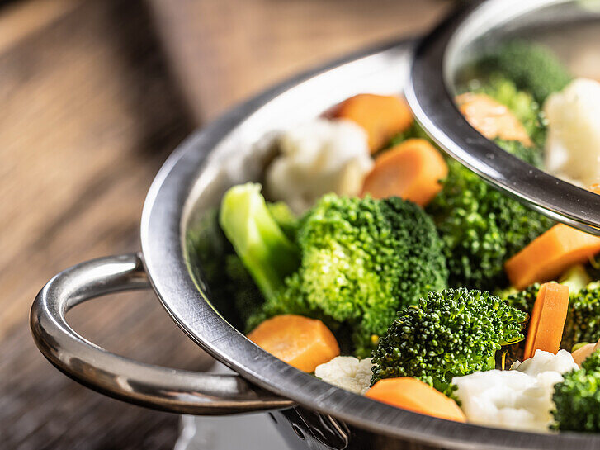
**What is the distance between the camera and the colander handle (cm)?**
28.6

**Distance from camera to the broccoli floret near (361, 266): does it exceed 90 cm?**
no

**How much is the distance from the colander handle near (121, 368) to the broccoli stem near (257, 238) (cm)?**
9.3

**Is it the carrot slice near (552, 254) or point (364, 123) that's closer to the camera?**
carrot slice near (552, 254)

**Report the depth value at point (419, 185). In cm, please.**
37.8

**What is the depth value of the broccoli stem near (257, 238) (cm)?**
36.9

**What's the depth to point (422, 258) (cm)?**
34.8

